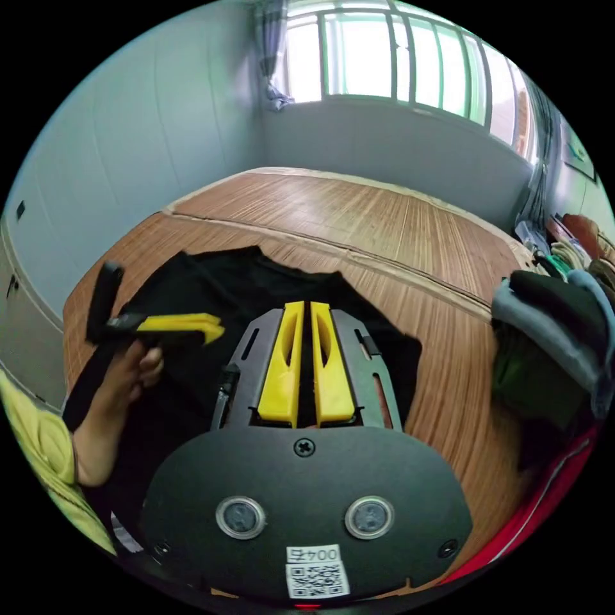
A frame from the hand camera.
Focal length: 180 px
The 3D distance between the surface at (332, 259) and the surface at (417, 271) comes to 23 centimeters.
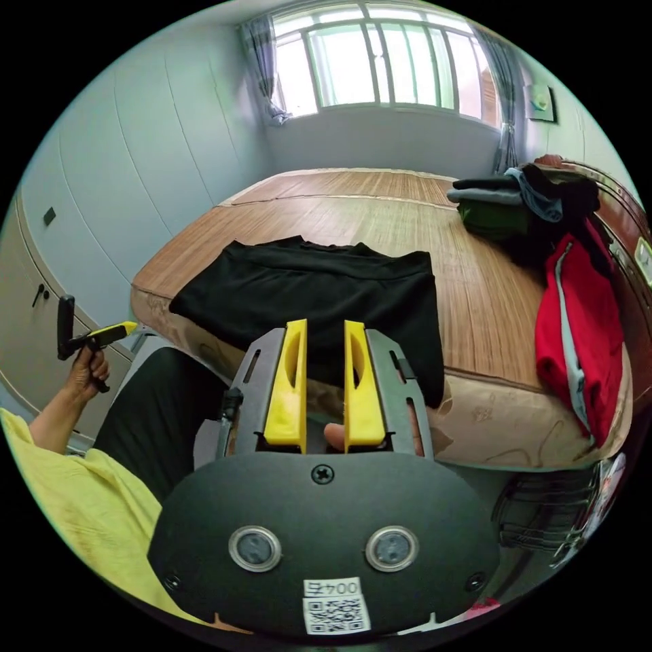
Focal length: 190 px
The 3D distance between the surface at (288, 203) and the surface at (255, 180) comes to 198 centimeters.
